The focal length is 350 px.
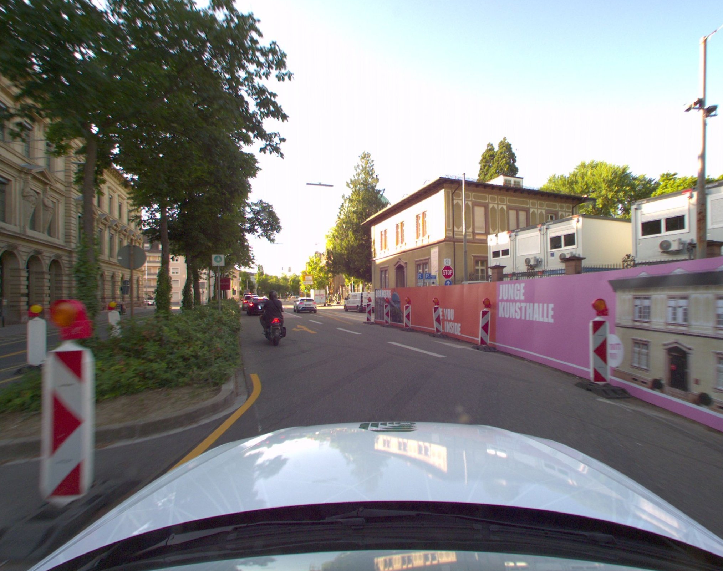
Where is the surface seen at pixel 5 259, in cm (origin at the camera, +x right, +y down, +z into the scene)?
(-2264, -164, 2358)

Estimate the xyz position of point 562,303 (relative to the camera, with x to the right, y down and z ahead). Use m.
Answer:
(4.18, 0.37, 6.94)

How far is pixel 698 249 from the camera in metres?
11.5

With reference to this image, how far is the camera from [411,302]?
52.9 ft

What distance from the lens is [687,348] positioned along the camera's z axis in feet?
13.3

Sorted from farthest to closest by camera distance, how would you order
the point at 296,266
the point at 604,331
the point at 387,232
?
the point at 296,266 > the point at 387,232 > the point at 604,331

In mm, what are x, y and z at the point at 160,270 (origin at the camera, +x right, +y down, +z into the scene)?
(-6631, -467, 11914)

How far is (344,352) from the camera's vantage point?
9041 mm

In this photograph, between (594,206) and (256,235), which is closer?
(256,235)

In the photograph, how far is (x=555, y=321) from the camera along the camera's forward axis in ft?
23.4

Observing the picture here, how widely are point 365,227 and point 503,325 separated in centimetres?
3489

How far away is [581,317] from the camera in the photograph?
590 cm

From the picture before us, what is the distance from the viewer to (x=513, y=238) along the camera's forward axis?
72.1 feet

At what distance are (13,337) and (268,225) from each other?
12977mm

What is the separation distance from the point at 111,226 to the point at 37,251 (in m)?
18.0

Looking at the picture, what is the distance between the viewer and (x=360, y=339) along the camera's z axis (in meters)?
12.0

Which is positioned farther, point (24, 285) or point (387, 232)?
point (387, 232)

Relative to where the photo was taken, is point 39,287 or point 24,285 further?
point 39,287

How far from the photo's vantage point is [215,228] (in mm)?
18487

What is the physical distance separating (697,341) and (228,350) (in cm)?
746

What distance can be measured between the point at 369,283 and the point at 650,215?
3281 cm

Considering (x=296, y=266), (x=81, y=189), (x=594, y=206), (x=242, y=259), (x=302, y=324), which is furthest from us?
(x=296, y=266)

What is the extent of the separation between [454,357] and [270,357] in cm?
449
